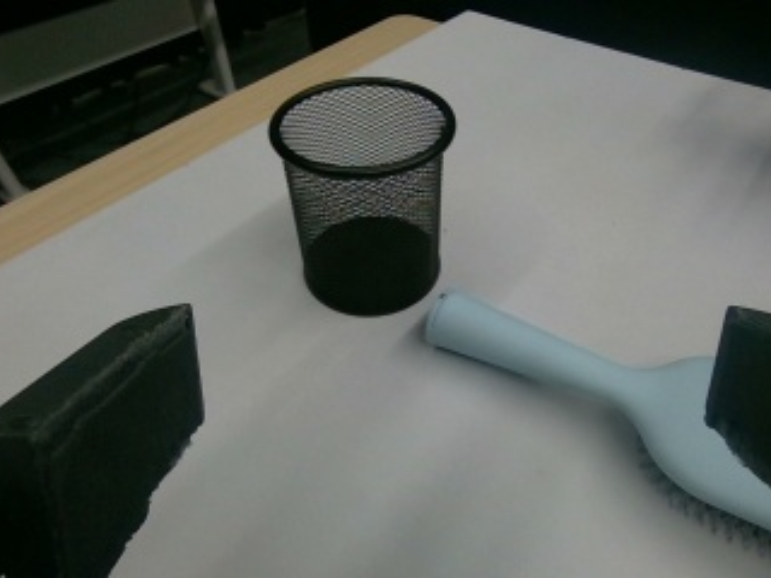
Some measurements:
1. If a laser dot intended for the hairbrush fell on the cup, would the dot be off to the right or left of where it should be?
left
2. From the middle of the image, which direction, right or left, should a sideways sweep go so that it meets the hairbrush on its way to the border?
right
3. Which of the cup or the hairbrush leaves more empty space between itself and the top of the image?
the hairbrush
